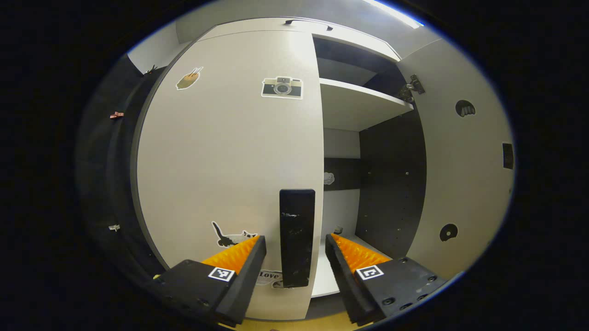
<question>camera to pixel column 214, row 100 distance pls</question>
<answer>Maybe 13.9 cm.</answer>
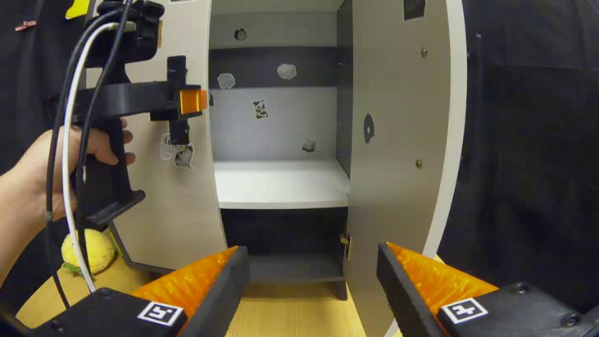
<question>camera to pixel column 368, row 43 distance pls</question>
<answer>Maybe 29.6 cm.</answer>
